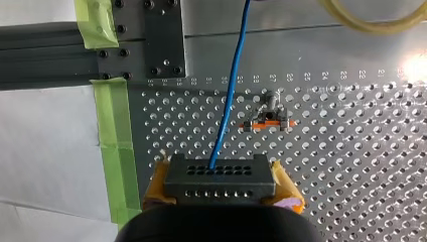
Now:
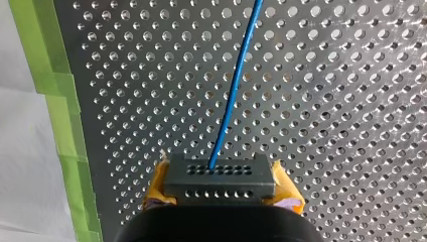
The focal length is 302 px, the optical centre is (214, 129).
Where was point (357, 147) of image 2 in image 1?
out of view
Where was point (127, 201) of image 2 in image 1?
out of view
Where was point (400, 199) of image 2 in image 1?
out of view
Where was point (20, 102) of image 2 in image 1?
[97, 228]
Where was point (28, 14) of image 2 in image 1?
[115, 169]
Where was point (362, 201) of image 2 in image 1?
out of view
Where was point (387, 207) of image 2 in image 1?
out of view
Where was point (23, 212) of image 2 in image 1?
out of view
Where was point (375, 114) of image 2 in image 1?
out of view
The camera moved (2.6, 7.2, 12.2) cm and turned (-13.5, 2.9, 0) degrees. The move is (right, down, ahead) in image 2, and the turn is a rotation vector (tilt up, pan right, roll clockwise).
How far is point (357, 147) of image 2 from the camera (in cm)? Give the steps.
In image 1: out of view, so can't triangulate
Estimated depth ≈ 32.3 cm
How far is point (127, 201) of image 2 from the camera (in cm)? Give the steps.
In image 1: out of view, so can't triangulate
Estimated depth ≈ 40.7 cm
